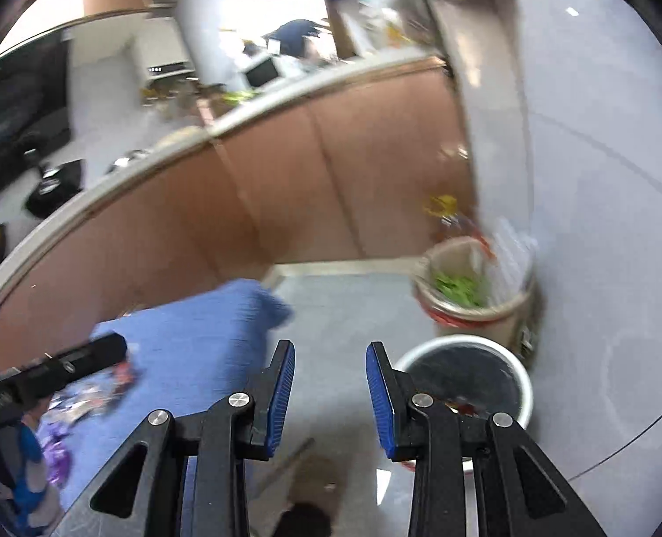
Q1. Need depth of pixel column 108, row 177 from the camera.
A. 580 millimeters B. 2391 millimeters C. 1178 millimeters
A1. A

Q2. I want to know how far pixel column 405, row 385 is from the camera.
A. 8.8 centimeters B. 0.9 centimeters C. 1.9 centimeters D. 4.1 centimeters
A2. A

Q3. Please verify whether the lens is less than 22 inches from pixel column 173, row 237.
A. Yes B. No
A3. B

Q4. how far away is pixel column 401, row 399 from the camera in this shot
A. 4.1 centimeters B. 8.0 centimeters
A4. B

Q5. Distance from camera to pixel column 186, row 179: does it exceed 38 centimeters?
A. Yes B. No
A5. A

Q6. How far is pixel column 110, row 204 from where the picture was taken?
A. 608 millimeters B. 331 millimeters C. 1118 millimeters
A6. A

